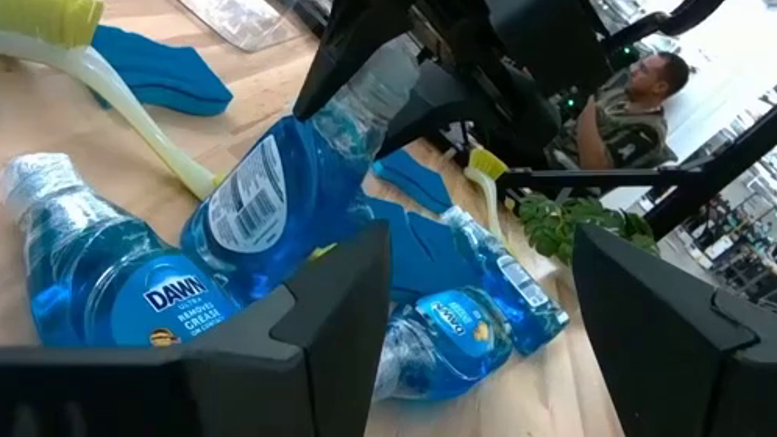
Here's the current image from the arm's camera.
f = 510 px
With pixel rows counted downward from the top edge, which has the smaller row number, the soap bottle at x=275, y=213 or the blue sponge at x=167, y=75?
the blue sponge
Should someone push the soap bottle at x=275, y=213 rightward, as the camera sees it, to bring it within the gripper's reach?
yes
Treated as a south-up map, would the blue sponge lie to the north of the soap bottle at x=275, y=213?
no
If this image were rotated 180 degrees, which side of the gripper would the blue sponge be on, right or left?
right
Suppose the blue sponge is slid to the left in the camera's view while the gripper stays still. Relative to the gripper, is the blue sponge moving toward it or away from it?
away from it
